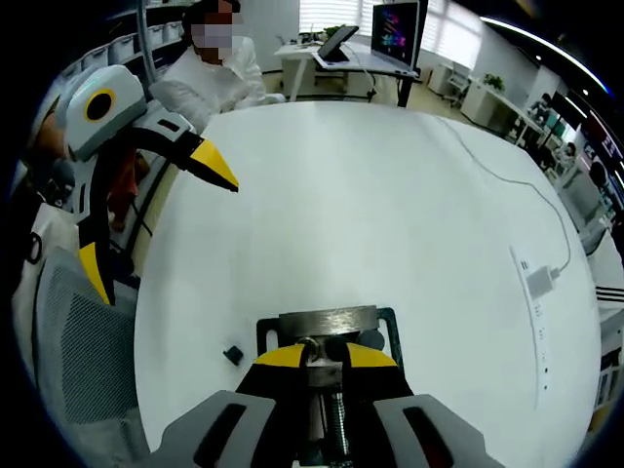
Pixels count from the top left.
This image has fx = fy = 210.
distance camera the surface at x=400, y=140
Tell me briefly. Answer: About 36cm from the camera.
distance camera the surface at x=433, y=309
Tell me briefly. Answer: About 20cm from the camera.
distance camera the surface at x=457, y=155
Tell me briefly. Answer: About 36cm from the camera.
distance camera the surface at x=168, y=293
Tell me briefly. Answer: About 20cm from the camera.
